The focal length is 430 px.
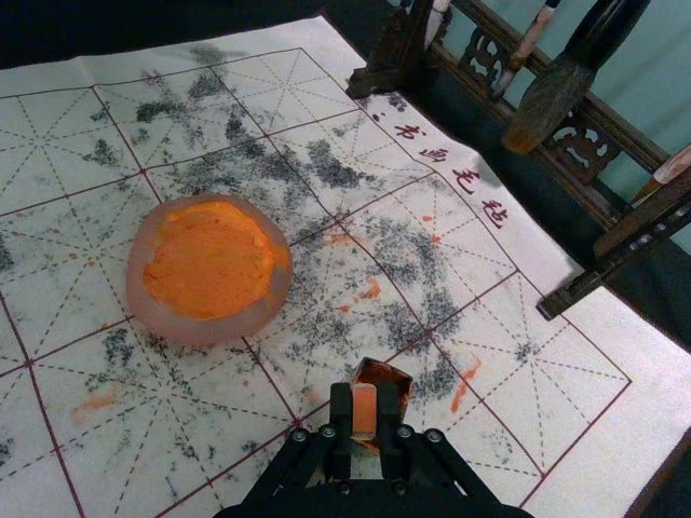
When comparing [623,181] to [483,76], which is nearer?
[483,76]

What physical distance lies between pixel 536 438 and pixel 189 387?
0.20 metres

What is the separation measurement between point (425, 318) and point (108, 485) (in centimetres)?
19.0

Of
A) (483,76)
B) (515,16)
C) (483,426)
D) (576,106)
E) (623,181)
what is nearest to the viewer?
(483,426)

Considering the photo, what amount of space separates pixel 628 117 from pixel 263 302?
1.147 ft

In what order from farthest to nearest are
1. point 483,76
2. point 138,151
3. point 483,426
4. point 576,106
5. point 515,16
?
1. point 515,16
2. point 483,76
3. point 138,151
4. point 576,106
5. point 483,426

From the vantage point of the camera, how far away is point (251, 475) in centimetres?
20.4

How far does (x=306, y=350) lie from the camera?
0.24 m

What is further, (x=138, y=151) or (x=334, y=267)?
(x=138, y=151)

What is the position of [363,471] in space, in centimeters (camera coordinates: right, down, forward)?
(1.0, 10.3, 20.5)

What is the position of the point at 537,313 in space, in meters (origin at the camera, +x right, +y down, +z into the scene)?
(0.135, 0.038, 0.294)

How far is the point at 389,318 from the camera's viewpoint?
26.6 centimetres

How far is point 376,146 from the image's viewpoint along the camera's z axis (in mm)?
359

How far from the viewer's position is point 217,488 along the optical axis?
0.651 feet

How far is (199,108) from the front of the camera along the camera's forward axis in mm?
342

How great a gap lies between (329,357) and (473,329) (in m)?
0.10

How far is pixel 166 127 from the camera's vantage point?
0.32m

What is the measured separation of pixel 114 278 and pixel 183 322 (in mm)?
60

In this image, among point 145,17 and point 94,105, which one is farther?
point 145,17

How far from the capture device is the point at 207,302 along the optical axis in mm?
232

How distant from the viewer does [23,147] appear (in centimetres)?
28.3

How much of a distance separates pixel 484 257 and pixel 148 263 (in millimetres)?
224

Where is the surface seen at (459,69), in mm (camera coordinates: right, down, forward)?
(94, -153, 342)
